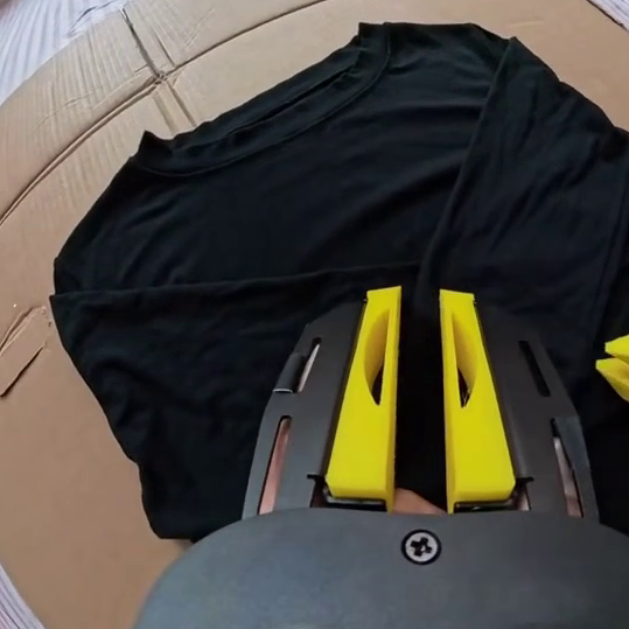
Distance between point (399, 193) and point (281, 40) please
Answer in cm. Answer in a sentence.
The distance is about 32.4 centimeters.
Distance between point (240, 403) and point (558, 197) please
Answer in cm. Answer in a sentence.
The distance is about 39.1 centimeters.
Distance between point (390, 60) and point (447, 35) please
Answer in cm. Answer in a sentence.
The distance is about 11.5 centimeters.
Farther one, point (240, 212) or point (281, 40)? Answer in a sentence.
My answer is point (281, 40).
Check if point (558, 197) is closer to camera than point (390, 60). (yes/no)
yes
